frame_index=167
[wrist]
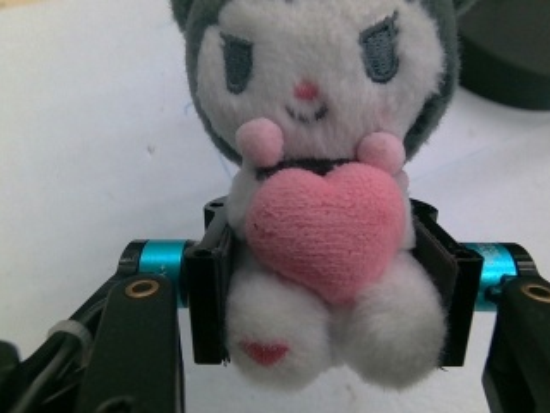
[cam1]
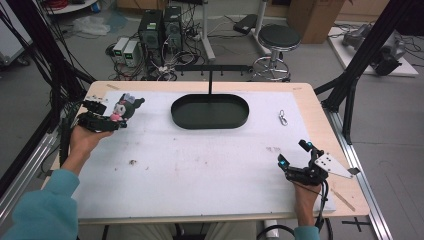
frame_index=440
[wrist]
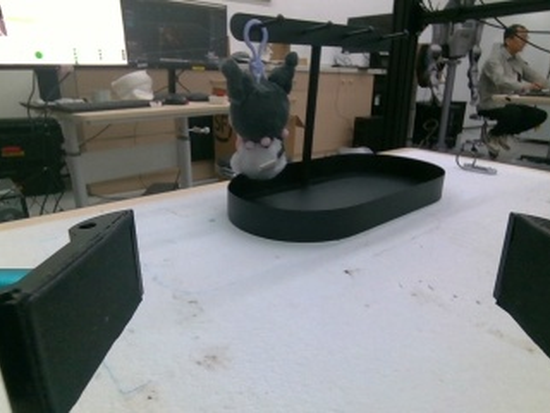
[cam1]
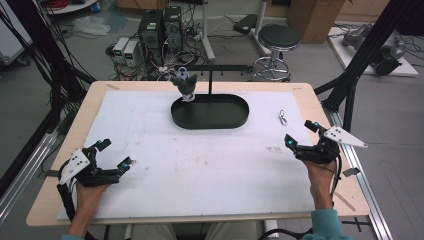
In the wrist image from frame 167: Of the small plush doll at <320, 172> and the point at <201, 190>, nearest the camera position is the small plush doll at <320, 172>.
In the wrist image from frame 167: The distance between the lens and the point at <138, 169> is 7.8 in.
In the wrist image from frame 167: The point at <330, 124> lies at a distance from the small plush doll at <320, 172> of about 0.3 in.
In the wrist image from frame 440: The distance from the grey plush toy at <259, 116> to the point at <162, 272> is 7.2 in.
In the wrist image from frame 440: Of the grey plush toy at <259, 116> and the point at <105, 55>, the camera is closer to the grey plush toy at <259, 116>.
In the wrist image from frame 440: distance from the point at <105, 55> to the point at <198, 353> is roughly 67.3 in
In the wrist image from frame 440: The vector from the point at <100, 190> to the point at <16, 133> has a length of 23.1 in.
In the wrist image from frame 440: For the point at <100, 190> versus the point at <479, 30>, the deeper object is the point at <479, 30>.
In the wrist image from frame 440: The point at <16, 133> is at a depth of 87.8 in.
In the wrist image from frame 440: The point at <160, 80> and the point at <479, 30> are 109.4 in apart.
